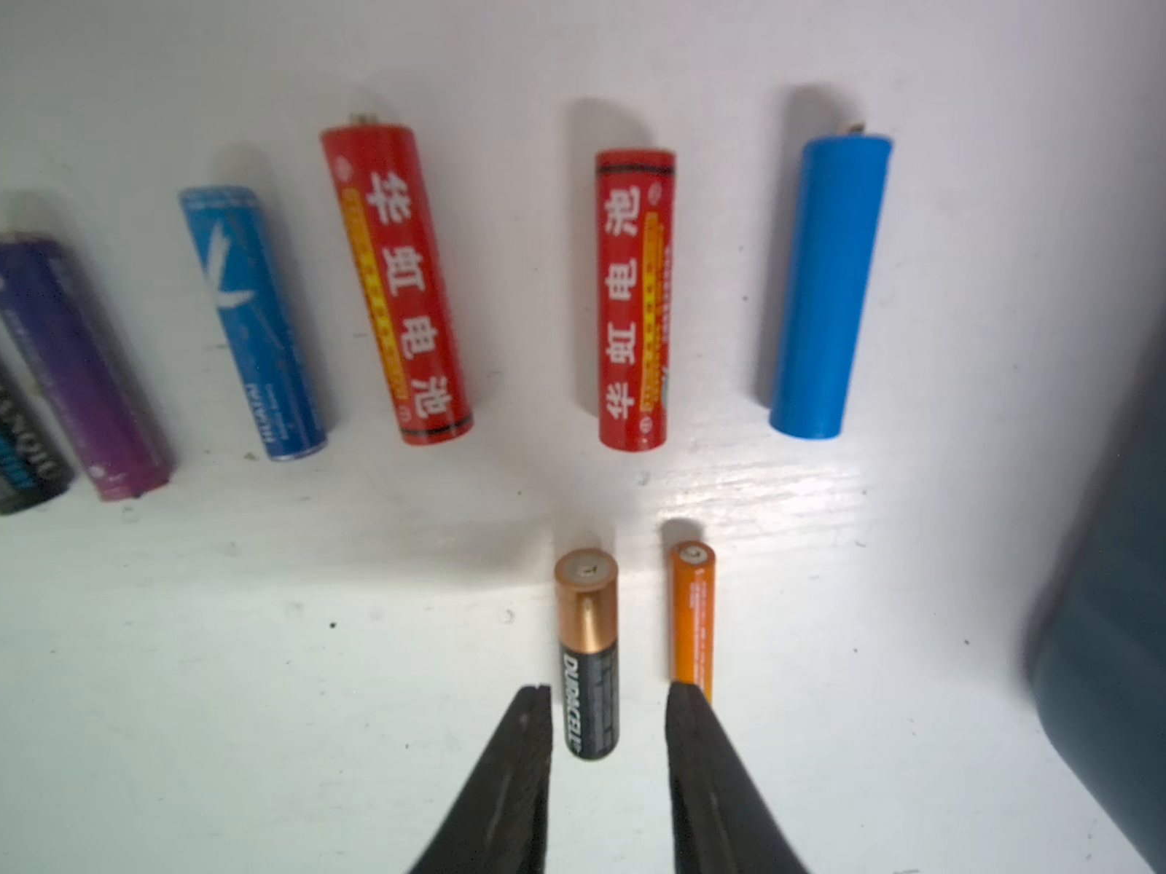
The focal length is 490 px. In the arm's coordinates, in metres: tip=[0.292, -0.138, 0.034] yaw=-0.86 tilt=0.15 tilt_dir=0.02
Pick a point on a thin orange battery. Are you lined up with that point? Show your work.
Thin orange battery: at (692, 612)
Going straight down, the gripper lands at: (610, 654)
Gap right in the picture ≈ 0.019 m
Gap up in the picture ≈ 0.006 m
Picture right, in the arm's axes = (cos(yaw), sin(yaw)) = (cos(-0.86), sin(-0.86)) = (0.652, -0.758)
Picture up, in the arm's axes = (-sin(yaw), cos(yaw)) = (0.758, 0.652)
Move = gap right · picture right + gap up · picture up = 0.019 · (0.652, -0.758) + 0.006 · (0.758, 0.652) = (0.017, -0.010) m
New position = tip + move = (0.292, -0.138) + (0.017, -0.010) = (0.309, -0.148) m
Distance to move = √(0.017² + (-0.010)²) = 0.01972 m
Lined up (within 0.02 m)? 0.01972 < 0.02, so yes
